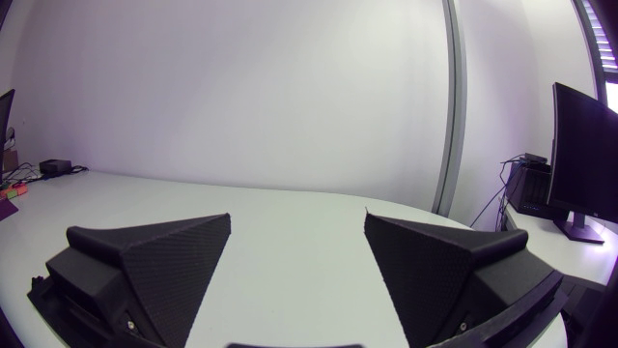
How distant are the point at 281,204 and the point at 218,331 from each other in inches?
17.97

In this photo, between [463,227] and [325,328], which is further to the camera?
[463,227]

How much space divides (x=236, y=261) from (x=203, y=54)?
0.688 m

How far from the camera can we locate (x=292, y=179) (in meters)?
0.788

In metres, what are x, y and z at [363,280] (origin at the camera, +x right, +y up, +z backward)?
(0.105, -0.198, -0.321)

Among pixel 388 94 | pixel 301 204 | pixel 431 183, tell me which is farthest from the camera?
pixel 431 183

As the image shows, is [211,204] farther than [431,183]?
No

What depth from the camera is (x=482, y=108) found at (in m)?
0.743

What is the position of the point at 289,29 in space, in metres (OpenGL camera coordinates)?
(-0.041, 0.471, -0.676)

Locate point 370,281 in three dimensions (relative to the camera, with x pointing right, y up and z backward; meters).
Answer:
(0.116, -0.199, -0.317)

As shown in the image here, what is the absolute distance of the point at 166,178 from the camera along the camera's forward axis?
29.49 inches

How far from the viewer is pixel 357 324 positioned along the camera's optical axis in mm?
227

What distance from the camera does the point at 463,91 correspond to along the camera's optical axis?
20.20 inches

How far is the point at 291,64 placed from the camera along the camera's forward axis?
0.705 metres

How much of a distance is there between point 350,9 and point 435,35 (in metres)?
0.407

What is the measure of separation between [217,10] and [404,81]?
0.761 m

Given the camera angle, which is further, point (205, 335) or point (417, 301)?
point (205, 335)

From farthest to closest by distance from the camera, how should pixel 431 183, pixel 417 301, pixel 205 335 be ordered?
pixel 431 183 → pixel 205 335 → pixel 417 301

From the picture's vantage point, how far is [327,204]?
666 mm

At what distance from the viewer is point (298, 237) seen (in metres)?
0.461

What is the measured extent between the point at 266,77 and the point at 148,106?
483 millimetres

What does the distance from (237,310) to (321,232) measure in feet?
0.931

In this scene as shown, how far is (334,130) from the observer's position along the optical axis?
0.765 metres
